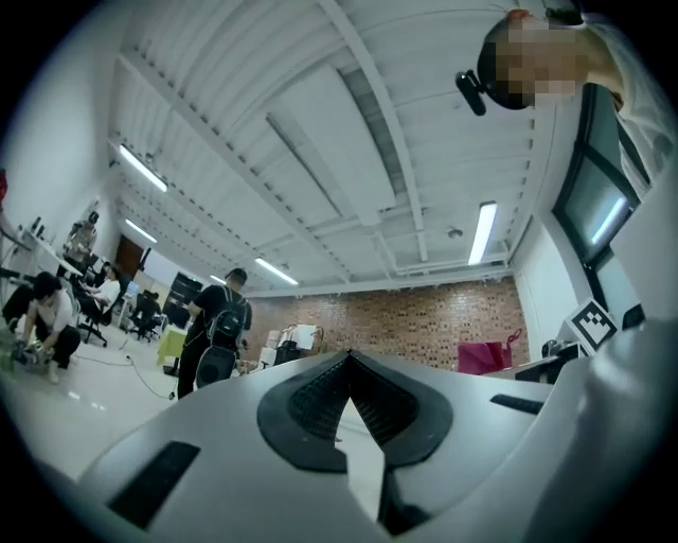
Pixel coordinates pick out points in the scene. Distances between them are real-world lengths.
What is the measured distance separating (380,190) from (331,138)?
2.313 ft

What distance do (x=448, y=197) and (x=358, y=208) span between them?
1.217m

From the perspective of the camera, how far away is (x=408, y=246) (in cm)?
273.8

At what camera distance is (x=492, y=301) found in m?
2.235

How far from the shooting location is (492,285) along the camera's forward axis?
7.730 ft

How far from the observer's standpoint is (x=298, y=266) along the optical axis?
13.229 ft

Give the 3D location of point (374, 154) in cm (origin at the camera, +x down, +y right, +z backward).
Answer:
(-105.6, 25.6, -124.3)

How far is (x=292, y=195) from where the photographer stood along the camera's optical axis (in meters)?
2.142

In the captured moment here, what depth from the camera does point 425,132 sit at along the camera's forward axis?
119.3 cm

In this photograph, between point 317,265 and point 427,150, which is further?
point 317,265

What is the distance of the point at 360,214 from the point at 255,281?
5061mm

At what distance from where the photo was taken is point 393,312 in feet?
10.067

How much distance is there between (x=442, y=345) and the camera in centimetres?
235.1

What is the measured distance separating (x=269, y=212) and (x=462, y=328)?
382.0 cm

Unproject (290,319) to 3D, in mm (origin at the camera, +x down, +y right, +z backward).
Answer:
(1333, -1528, -4228)

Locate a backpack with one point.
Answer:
(217,331)

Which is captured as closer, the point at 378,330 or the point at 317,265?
the point at 378,330

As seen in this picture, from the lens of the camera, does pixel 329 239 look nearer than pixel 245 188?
No
